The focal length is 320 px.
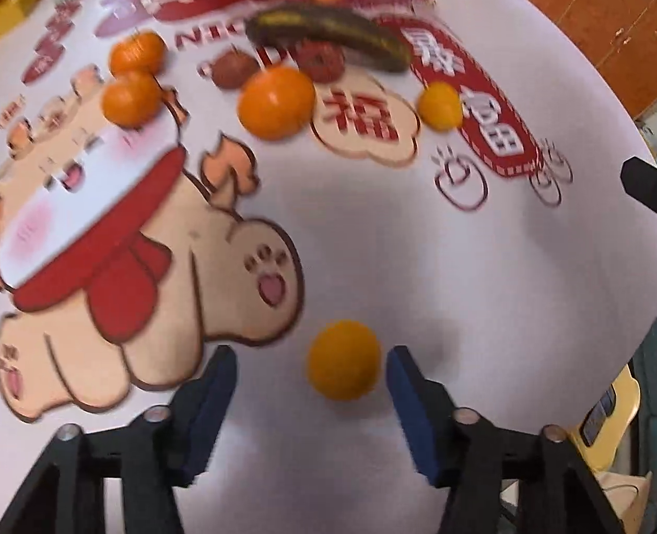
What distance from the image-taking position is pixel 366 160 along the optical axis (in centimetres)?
18.6

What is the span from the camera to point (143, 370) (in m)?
0.132

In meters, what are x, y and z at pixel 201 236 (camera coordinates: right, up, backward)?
(-0.065, 0.016, -0.156)

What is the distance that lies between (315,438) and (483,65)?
0.348 metres

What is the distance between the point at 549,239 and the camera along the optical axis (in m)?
0.198

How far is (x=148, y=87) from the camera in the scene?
0.150 meters

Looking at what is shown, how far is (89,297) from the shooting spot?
13.6cm

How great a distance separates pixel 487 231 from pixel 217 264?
0.162 meters

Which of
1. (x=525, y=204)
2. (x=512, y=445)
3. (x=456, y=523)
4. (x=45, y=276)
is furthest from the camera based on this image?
(x=525, y=204)

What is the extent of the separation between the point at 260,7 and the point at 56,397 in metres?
0.348

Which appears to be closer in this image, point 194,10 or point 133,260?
point 133,260

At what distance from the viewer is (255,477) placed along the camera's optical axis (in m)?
0.127

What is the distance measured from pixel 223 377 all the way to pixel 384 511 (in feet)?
0.383

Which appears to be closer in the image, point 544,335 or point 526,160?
point 544,335

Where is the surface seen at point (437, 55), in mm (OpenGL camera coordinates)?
(105, 196, -240)

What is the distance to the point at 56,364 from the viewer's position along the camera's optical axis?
12.1 cm

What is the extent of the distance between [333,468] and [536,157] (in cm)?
27.4

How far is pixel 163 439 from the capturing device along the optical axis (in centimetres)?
6.3

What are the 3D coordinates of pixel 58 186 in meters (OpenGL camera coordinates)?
(-0.174, 0.054, -0.149)

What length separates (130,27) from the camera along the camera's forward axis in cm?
20.1

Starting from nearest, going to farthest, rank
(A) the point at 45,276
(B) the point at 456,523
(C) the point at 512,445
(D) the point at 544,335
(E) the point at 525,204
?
(B) the point at 456,523 → (C) the point at 512,445 → (A) the point at 45,276 → (D) the point at 544,335 → (E) the point at 525,204

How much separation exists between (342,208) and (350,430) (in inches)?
4.53

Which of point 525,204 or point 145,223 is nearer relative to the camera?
point 145,223
